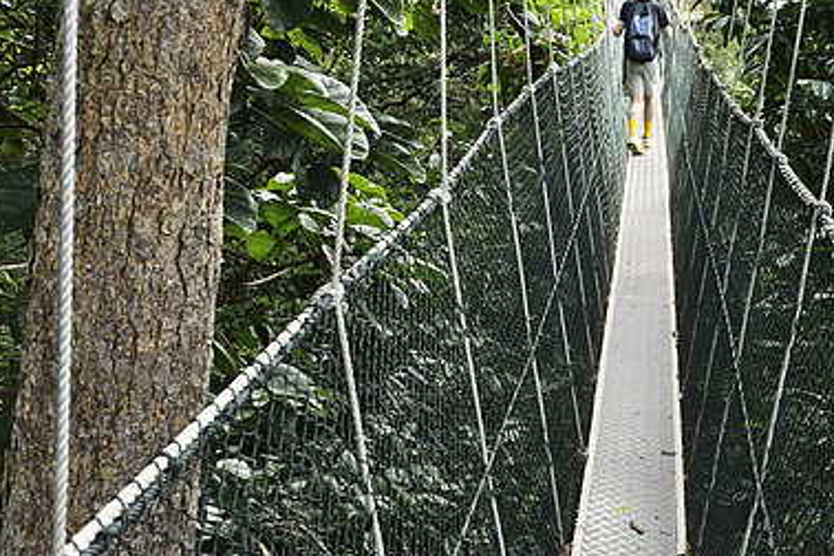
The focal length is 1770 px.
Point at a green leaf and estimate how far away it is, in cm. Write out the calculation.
Pixel: (318, 126)
Edges: (270, 107), (367, 148)
Apparent span = sqrt((367 - 270)**2 + (148 - 107)**2) = 105 px
Real span ~ 29.4 cm
Depth = focal length * real span / apparent span = 1770 * 29.4 / 105 = 495.6 cm
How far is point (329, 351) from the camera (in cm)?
460.4
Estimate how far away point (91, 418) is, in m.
4.187
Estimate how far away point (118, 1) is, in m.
4.199
